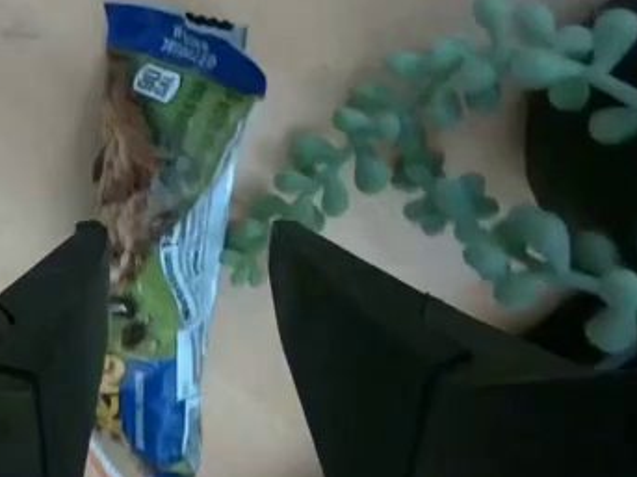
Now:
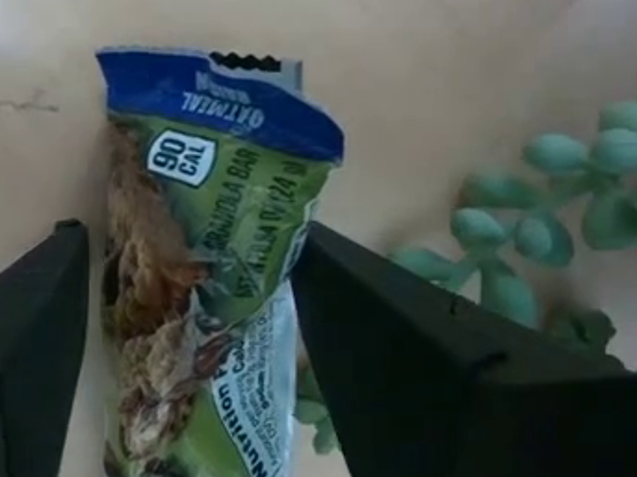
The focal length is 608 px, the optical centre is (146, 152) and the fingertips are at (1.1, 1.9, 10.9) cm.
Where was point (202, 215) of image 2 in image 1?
[167, 124]
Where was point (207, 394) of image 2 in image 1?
[156, 255]
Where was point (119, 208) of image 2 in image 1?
[108, 114]
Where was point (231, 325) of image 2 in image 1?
[179, 203]
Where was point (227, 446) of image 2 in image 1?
[166, 292]
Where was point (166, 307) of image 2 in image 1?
[135, 184]
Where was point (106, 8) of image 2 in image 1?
out of view
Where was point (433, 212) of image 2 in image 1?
[321, 109]
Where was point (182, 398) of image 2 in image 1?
[138, 253]
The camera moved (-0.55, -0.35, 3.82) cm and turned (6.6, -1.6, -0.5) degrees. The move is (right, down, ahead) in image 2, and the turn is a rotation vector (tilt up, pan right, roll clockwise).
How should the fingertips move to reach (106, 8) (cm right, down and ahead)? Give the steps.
Match in image 1: out of view, so can't triangulate
Estimated depth ≈ 9.9 cm
Right of the camera = (x − centre x) × depth / focal length = (106 − 146) × 9.9 / 608 = -0.7 cm
Down from the camera = (y − centre y) × depth / focal length = (8 − 152) × 9.9 / 608 = -2.3 cm
From the fingertips = (right, down, depth) − fingertips = (-0.7, -2.3, 9.9) − (1.1, 1.9, 10.9) = (-1.8, -4.2, -1.0) cm
Is that point where the fingertips would close? no
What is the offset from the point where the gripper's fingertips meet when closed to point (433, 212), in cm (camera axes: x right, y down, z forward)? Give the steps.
Match in image 1: (321, 109)
Lens distortion: small
With the camera's turn undone = (321, 109) rotated by (-6.6, 1.6, 0.5) degrees = (339, 181)
Disparity in x = 339 − 433 = -94 px
Pixels from centre = 339 − 146 = 193 px
Depth = (focal length × move right − pixels from centre × move ahead) / disparity = (608 × (-0.55) − 193 × 3.82) / (-94) = (-334.4 − 737.26) / (-94) = -1071.66 / (-94) = 11.4 cm
Right of the camera = (x − centre x) × depth / focal length = (433 − 146) × 11.4 / 608 = 5.4 cm
Down from the camera = (y − centre y) × depth / focal length = (212 − 152) × 11.4 / 608 = 1.1 cm
From the fingertips = (right, down, depth) − fingertips = (5.4, 1.1, 11.4) − (1.1, 1.9, 10.9) = (4.3, -0.8, 0.5) cm
Is that point where the fingertips would close? maybe
